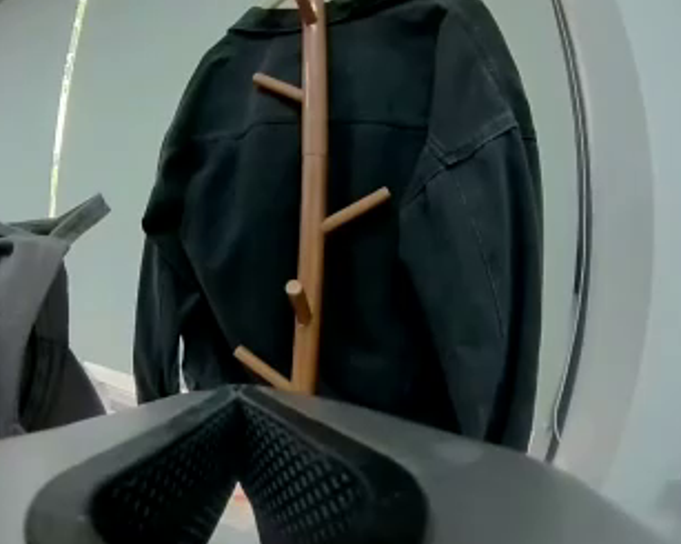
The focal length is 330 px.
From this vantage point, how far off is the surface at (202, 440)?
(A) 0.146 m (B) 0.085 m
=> B
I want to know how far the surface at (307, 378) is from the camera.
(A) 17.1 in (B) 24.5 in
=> A
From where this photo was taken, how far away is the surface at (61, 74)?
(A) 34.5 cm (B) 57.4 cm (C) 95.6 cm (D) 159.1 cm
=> C
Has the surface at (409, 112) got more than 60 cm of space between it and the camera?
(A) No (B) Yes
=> A
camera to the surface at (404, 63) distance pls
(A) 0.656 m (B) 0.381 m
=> B
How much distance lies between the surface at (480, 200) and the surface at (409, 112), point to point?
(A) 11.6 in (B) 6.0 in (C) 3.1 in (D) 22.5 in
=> B
